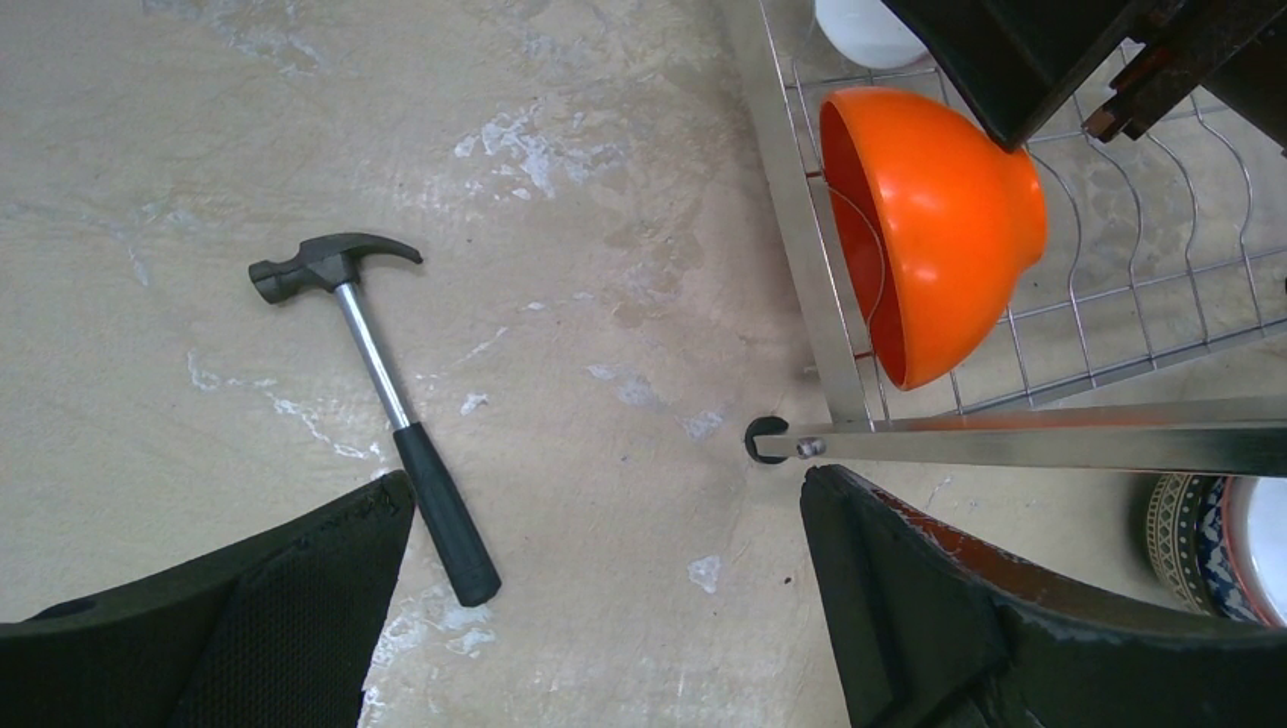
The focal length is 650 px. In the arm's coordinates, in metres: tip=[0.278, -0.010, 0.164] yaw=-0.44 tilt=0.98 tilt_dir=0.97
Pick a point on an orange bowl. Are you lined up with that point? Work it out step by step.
Orange bowl: at (923, 178)
Spot straight below the gripper: (556, 466)
Error right in the picture ≈ 0.105 m
Error up in the picture ≈ 0.096 m
Picture right, in the arm's axes = (cos(yaw), sin(yaw)) = (cos(-0.44), sin(-0.44)) = (0.905, -0.426)
Picture up, in the arm's axes = (-sin(yaw), cos(yaw)) = (0.426, 0.905)
Move = error right × picture right + error up × picture up = 0.105 × (0.905, -0.426) + 0.096 × (0.426, 0.905) = (0.136, 0.042) m
Target = tip + move = (0.278, -0.010) + (0.136, 0.042) = (0.414, 0.032) m
Distance to move = √(0.136² + 0.042²) = 0.142 m
Lined up (within 0.02 m)? 0.142 ≥ 0.02, so no
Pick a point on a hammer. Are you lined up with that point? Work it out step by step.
Hammer: at (324, 264)
Spot straight below the gripper: (556, 466)
Error right in the picture ≈ -0.098 m
Error up in the picture ≈ 0.082 m
Picture right, in the arm's axes = (cos(yaw), sin(yaw)) = (cos(-0.44), sin(-0.44)) = (0.905, -0.426)
Picture up, in the arm's axes = (-sin(yaw), cos(yaw)) = (0.426, 0.905)
Move = error right × picture right + error up × picture up = -0.098 × (0.905, -0.426) + 0.082 × (0.426, 0.905) = (-0.054, 0.116) m
Target = tip + move = (0.278, -0.010) + (-0.054, 0.116) = (0.224, 0.106) m
Distance to move = √((-0.054)² + 0.116²) = 0.128 m
Lined up (within 0.02 m)? 0.128 ≥ 0.02, so no
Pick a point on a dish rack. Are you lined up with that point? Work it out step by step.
Dish rack: at (1151, 291)
Spot straight below the gripper: (556, 466)
Error right in the picture ≈ 0.348 m
Error up in the picture ≈ 0.102 m
Picture right, in the arm's axes = (cos(yaw), sin(yaw)) = (cos(-0.44), sin(-0.44)) = (0.905, -0.426)
Picture up, in the arm's axes = (-sin(yaw), cos(yaw)) = (0.426, 0.905)
Move = error right × picture right + error up × picture up = 0.348 × (0.905, -0.426) + 0.102 × (0.426, 0.905) = (0.358, -0.056) m
Target = tip + move = (0.278, -0.010) + (0.358, -0.056) = (0.636, -0.066) m
Distance to move = √(0.358² + (-0.056)²) = 0.362 m
Lined up (within 0.02 m)? 0.362 ≥ 0.02, so no
